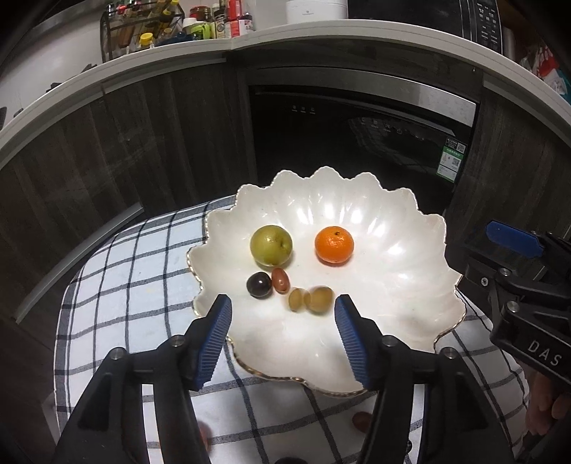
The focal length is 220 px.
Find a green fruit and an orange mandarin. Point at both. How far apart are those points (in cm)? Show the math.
Green fruit: at (271, 245), depth ~ 23.6 cm
Orange mandarin: at (334, 245), depth ~ 24.3 cm
Difference in the image plane ~ 7.0 cm
Depth difference = 24.3 - 23.6 = 0.7 cm
Distance = sqrt(difference in the image plane**2 + depth difference**2) = sqrt(7.0**2 + 0.7**2) = 7.0 cm
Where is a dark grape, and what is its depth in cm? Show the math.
Position in the image: (258, 284)
Opposite edges: (253, 274), (266, 297)
Span in the image = sqrt((266 - 253)**2 + (297 - 274)**2) = 26 px
Actual span ~ 2.7 cm
Distance = focal length * actual span / span in the image = 220 * 2.7 / 26 = 22.8 cm
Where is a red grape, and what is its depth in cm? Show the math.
Position in the image: (280, 280)
Opposite edges: (279, 268), (282, 294)
Span in the image = sqrt((282 - 279)**2 + (294 - 268)**2) = 26 px
Actual span ~ 2.9 cm
Distance = focal length * actual span / span in the image = 220 * 2.9 / 26 = 24.5 cm
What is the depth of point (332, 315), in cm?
21.5
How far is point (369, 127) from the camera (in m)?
0.402
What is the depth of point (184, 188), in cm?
60.4
